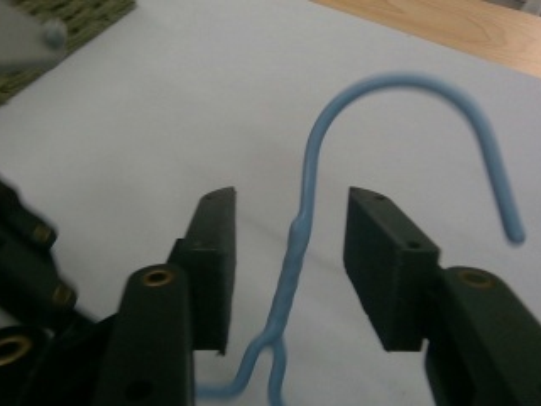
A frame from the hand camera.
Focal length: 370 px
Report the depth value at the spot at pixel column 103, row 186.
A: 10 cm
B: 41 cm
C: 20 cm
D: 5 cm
C: 20 cm
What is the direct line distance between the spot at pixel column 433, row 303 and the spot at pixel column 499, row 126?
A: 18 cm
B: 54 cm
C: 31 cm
A: 18 cm
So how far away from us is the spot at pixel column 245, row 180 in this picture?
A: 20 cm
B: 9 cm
A: 20 cm
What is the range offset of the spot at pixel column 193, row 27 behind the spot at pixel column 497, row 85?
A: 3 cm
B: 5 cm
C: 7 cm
B: 5 cm
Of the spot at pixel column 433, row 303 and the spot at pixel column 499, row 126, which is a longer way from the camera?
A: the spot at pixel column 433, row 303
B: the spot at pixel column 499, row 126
B: the spot at pixel column 499, row 126
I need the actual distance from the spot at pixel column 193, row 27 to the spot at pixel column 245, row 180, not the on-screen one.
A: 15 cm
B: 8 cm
A: 15 cm
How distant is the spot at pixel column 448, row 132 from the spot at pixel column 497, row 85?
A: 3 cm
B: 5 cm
B: 5 cm
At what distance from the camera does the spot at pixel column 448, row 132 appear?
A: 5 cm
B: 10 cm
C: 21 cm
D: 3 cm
C: 21 cm
